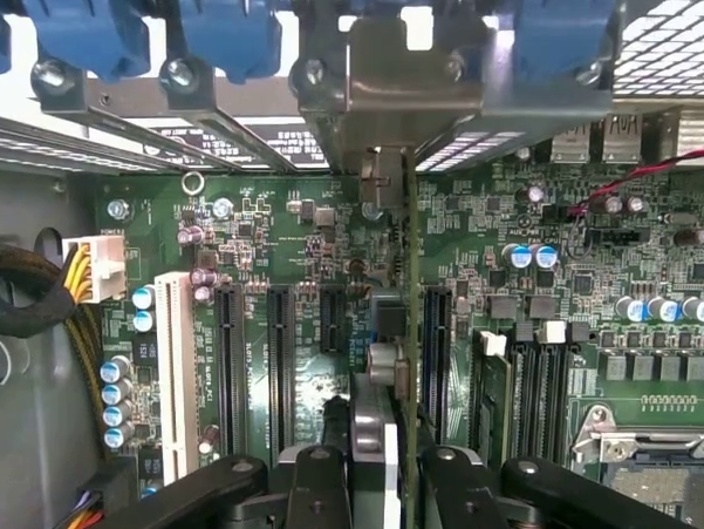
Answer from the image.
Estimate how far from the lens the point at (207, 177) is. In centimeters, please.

approximately 17.8 cm

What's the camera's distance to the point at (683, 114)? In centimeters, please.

approximately 14.8 cm

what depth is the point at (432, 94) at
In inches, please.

approximately 2.7 in

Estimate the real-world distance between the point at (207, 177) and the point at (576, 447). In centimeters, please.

approximately 18.3 cm

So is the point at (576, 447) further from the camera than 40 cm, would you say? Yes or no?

no

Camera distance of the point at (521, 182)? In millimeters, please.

approximately 178 mm

